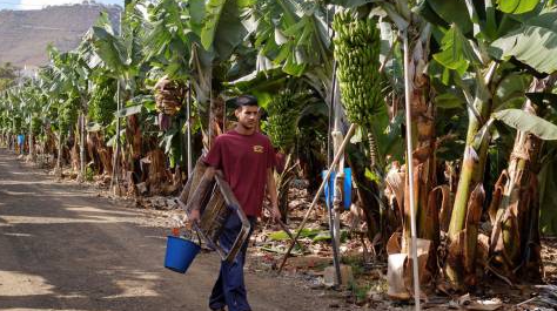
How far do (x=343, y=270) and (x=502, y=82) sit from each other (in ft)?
9.40

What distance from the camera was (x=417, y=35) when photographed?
6540mm

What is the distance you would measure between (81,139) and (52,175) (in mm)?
4577

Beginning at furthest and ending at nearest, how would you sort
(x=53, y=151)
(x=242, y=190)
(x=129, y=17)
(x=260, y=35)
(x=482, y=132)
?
(x=53, y=151)
(x=129, y=17)
(x=260, y=35)
(x=482, y=132)
(x=242, y=190)

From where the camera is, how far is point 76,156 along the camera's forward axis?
25757 mm

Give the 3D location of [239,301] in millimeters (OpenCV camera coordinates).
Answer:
(-345, 1276, 5132)

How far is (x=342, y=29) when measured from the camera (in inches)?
221

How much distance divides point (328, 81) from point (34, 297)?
477 centimetres

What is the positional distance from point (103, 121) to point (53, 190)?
2.89m

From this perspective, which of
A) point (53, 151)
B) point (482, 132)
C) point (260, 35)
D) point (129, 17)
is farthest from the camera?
point (53, 151)

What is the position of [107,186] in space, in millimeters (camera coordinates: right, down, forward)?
(-5882, 1048, 20000)

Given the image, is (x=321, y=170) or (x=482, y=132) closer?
(x=482, y=132)

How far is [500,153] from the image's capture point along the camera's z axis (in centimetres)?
921

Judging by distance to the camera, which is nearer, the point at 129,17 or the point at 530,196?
the point at 530,196

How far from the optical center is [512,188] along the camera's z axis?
6787 millimetres

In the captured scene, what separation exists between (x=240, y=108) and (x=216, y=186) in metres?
0.75

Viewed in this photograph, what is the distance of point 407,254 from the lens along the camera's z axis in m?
6.33

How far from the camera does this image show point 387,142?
7.50m

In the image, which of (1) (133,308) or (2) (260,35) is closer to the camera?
(1) (133,308)

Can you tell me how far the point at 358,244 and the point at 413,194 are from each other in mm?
4418

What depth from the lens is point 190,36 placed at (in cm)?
1089

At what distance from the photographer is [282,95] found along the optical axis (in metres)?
8.72

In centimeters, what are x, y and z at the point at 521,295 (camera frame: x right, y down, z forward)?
(273, 157, 660)
